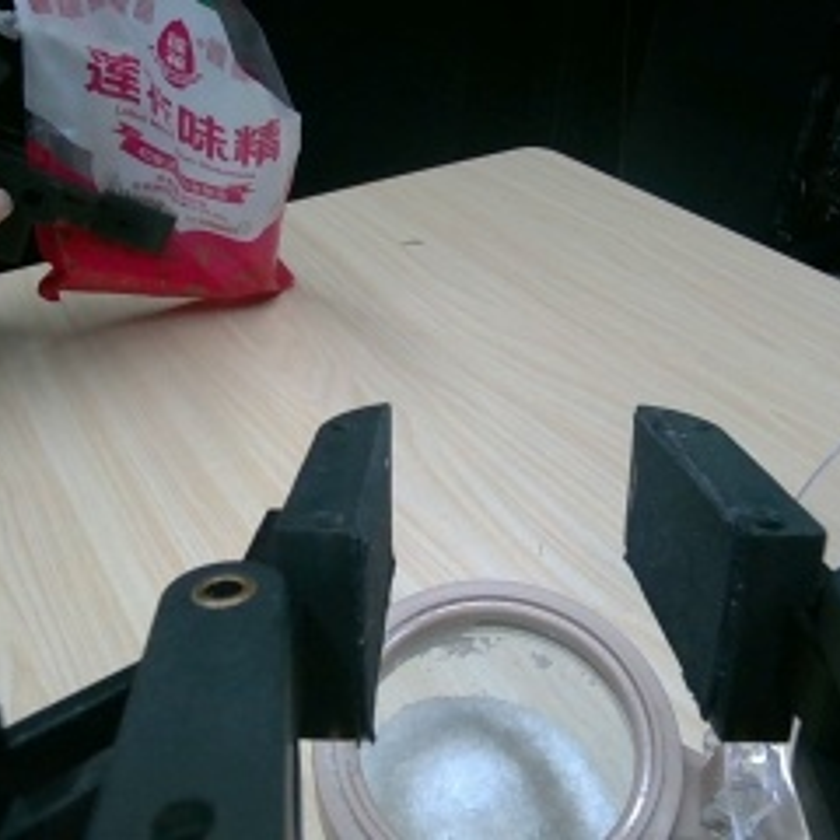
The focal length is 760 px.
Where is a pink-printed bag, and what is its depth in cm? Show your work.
Pixel: (162, 113)
Opposite edges: (29, 152), (295, 152)
Size in the image = 295 - 29 = 266 px
Actual size: about 12.7 cm
Distance = focal length * actual size / size in the image = 760 * 12.7 / 266 = 36.3 cm
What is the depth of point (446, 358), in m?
0.44
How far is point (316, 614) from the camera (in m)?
0.07
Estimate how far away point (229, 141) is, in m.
0.38
